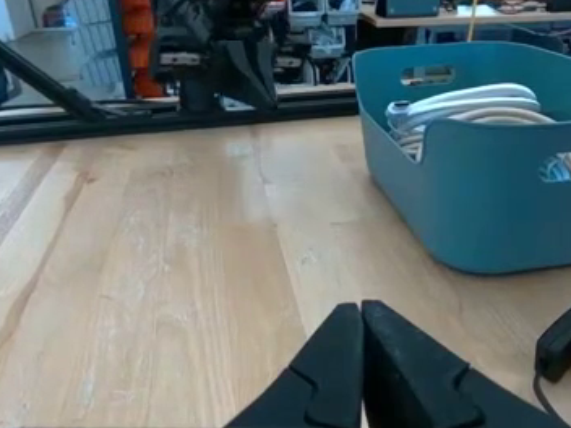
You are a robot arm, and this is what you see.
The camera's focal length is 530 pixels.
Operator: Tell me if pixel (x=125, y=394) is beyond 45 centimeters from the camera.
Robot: no
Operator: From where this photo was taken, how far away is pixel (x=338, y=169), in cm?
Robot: The depth is 57.1 centimeters.
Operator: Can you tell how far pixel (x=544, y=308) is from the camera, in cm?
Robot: The camera is 33.7 centimeters from pixel (x=544, y=308).
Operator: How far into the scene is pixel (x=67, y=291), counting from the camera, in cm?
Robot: Depth: 39.4 centimeters.
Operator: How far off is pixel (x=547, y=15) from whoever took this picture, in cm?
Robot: The depth is 241.3 centimeters.
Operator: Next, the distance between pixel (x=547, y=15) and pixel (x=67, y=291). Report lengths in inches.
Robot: Close to 103.9 inches.
